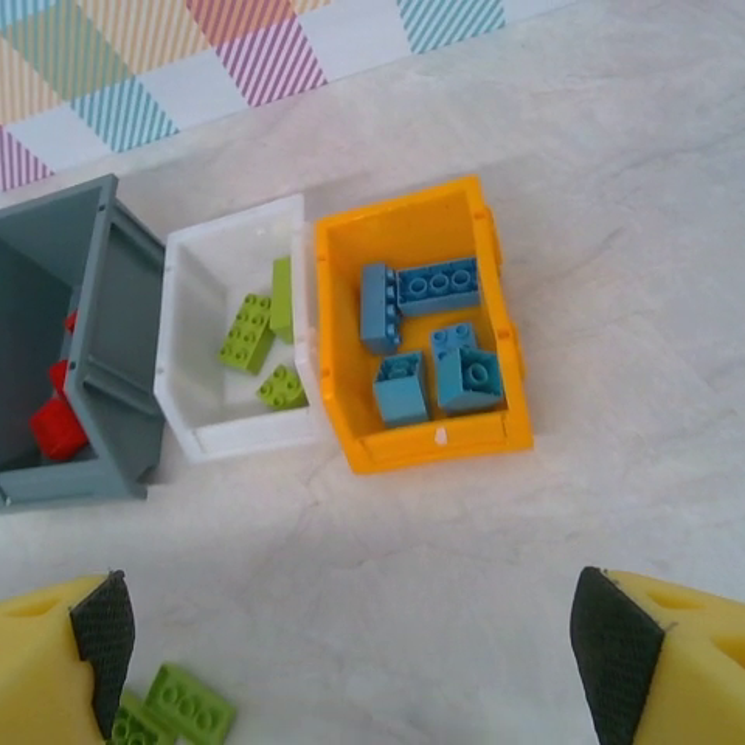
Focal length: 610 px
If a robot asked for the rightmost of the lime green brick at (249, 337) and the small blue brick at (401, 391) picked the lime green brick at (249, 337), did it make a mistake?
Answer: yes
Does the lime green brick at (249, 337) sit sideways between the small blue brick at (401, 391) and the image's left edge?
Answer: yes
